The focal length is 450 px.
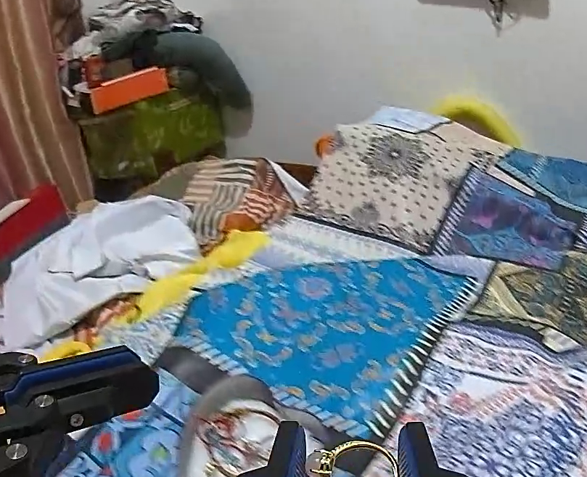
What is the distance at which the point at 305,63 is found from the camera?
5.321 feet

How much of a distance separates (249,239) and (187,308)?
0.274 metres

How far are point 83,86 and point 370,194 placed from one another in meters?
1.434

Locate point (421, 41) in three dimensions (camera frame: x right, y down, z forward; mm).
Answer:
(402, -680, 1363)

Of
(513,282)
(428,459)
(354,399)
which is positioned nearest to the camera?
(428,459)

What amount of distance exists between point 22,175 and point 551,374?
194.6cm

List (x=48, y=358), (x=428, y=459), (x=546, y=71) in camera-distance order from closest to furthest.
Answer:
1. (x=428, y=459)
2. (x=48, y=358)
3. (x=546, y=71)

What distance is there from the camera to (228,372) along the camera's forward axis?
35.0cm

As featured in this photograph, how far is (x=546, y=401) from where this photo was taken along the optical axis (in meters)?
0.243

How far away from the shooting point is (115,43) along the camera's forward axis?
1.499m

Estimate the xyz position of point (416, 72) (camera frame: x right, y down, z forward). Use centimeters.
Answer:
(39.8, -58.2, 143.1)

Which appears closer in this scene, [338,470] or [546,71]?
[338,470]

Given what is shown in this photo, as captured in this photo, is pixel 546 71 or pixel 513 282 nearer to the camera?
pixel 513 282

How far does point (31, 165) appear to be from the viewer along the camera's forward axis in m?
1.647

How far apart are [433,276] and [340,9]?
1.299 metres

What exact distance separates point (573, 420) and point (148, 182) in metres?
1.640

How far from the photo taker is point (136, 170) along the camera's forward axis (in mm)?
1659

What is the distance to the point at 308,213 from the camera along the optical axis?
70.5cm

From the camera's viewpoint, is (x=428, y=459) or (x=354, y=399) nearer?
(x=428, y=459)

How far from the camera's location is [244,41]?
1.702m

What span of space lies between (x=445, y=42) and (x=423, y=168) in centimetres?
90.7

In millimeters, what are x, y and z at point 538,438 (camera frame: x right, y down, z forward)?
(145, 114, 216)

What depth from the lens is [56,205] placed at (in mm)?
1187
